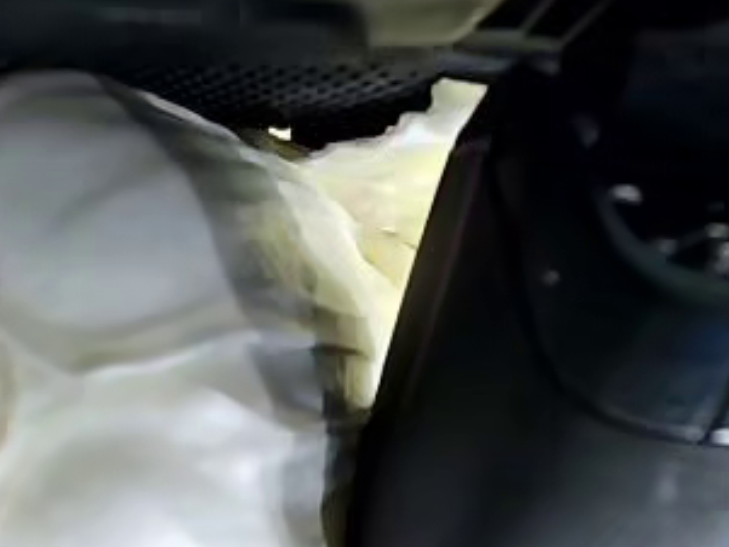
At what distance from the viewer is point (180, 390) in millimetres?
62

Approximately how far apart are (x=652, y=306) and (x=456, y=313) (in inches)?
0.60

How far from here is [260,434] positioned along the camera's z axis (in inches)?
2.57

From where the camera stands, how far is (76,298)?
6.2 centimetres

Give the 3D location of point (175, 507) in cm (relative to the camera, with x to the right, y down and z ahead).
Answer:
(-1.6, 2.1, 6.1)

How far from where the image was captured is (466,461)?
6.0 centimetres

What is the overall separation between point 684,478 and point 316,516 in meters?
0.032

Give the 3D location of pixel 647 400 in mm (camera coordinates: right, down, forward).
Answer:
(18, 9, 50)

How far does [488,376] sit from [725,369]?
0.051 feet

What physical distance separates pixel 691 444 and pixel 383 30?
0.120ft

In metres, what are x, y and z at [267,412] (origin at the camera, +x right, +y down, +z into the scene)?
(-0.009, 0.013, 0.066)

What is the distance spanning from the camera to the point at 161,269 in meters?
0.064

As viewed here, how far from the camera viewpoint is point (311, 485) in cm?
6.8

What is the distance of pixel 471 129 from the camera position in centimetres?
5.9

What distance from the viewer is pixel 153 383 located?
0.062 metres

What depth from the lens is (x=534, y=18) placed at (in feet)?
0.187

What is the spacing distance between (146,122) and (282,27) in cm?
1.9
